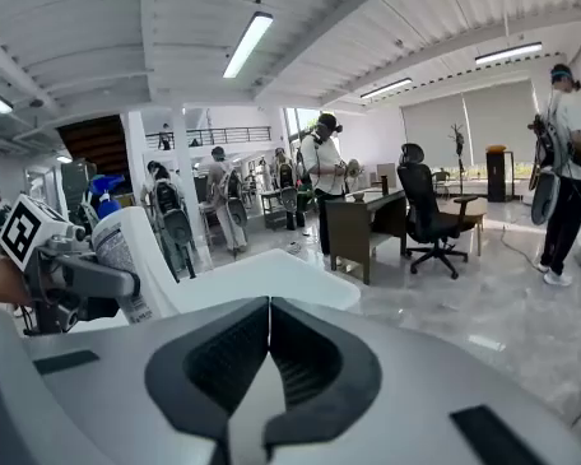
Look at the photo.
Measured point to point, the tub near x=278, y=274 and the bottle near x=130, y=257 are 87.5 centimetres apart.
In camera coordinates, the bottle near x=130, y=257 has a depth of 16.9 centimetres.
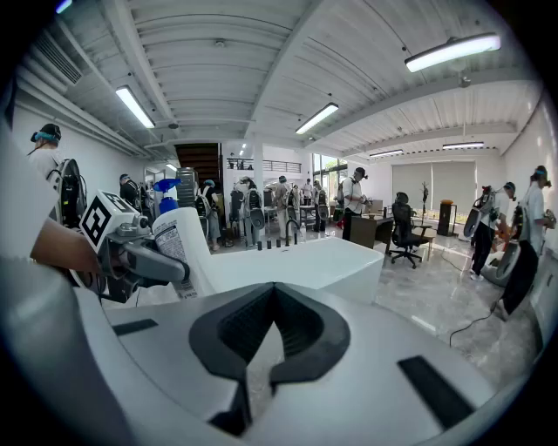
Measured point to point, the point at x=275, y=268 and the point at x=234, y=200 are 302.7 centimetres apart.
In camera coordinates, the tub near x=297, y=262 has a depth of 104.0 centimetres.
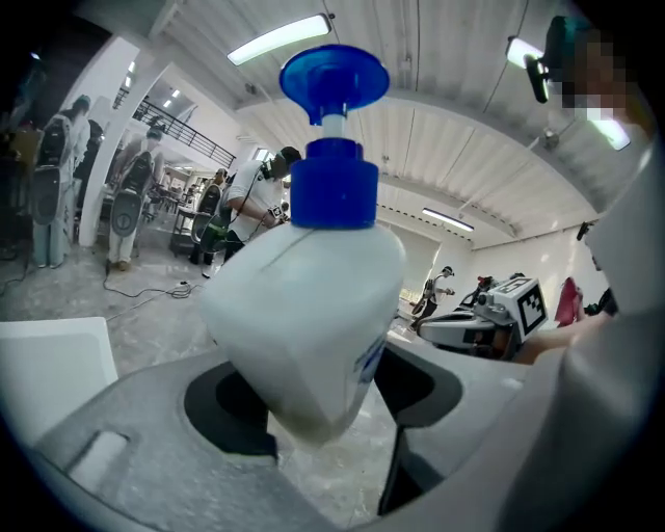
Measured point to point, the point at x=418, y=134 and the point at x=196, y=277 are 354.5 centimetres apart.
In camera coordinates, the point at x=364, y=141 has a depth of 219.3 centimetres.
